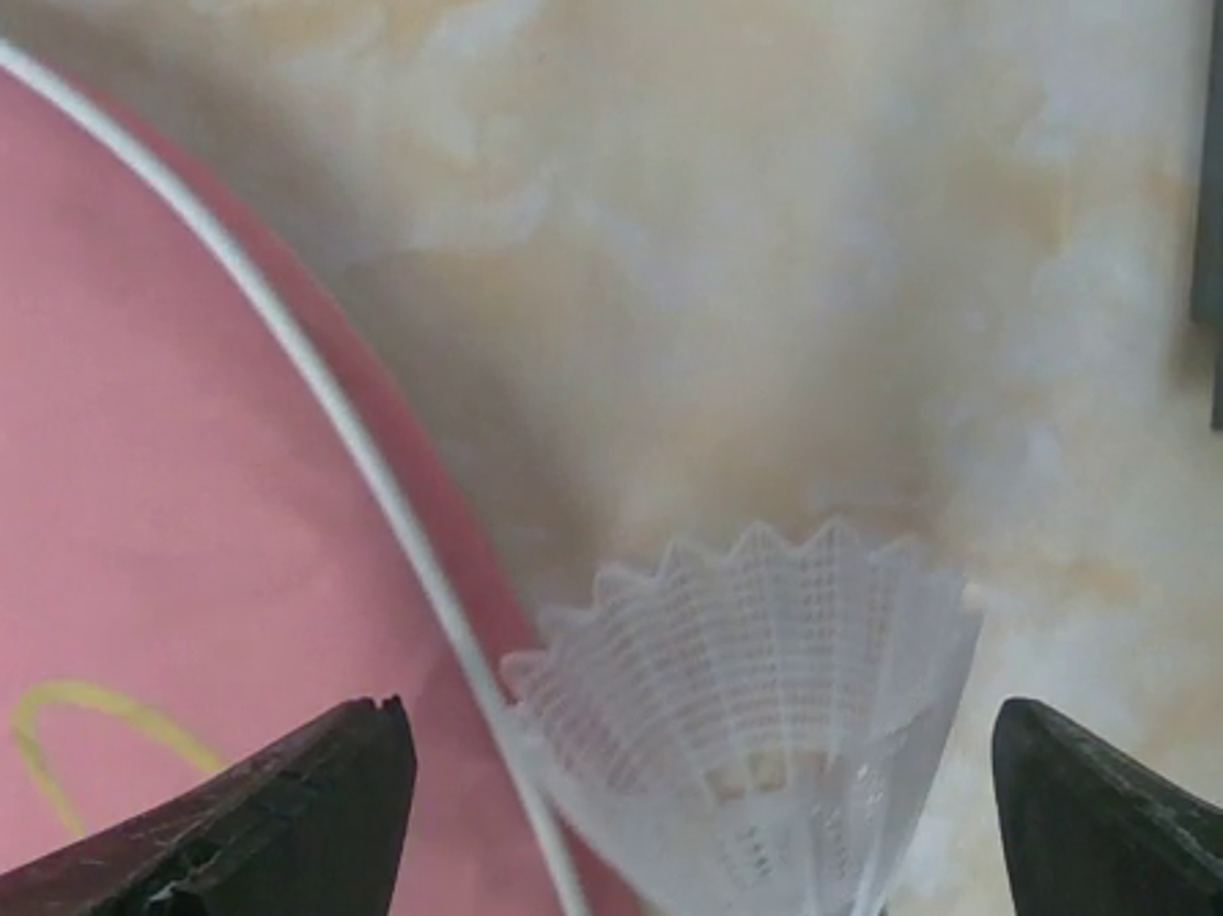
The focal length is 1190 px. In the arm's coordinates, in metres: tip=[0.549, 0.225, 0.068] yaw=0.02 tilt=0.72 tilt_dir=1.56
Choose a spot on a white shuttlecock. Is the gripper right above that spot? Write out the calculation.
White shuttlecock: pixel (741, 695)
Where the gripper would land: (689, 691)
Gap right in the picture ≈ 0.007 m
Gap up in the picture ≈ -0.001 m
Picture right, in the arm's axes = (cos(yaw), sin(yaw)) = (cos(0.02), sin(0.02)) = (1.000, 0.020)
Picture up, in the arm's axes = (-sin(yaw), cos(yaw)) = (-0.020, 1.000)
Move = gap right * picture right + gap up * picture up = 0.007 * (1.000, 0.020) + (-0.001) * (-0.020, 1.000) = (0.007, -0.001) m
Goal = tip + move = (0.549, 0.225) + (0.007, -0.001) = (0.556, 0.224) m
Distance to move = sqrt(0.007^2 + (-0.001)^2) = 0.007 m
Lined up (within 0.02 m)? 0.007 < 0.02, so yes
